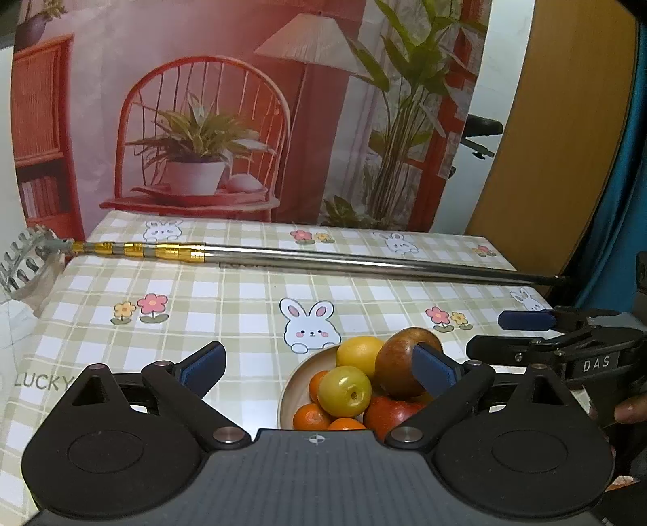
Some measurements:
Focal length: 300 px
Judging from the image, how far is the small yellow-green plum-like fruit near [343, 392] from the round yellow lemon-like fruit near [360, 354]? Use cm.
Roughly 6.0 cm
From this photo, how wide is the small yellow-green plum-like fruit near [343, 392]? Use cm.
Roughly 4.8 cm
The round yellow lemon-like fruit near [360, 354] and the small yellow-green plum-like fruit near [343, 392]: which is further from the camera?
The round yellow lemon-like fruit
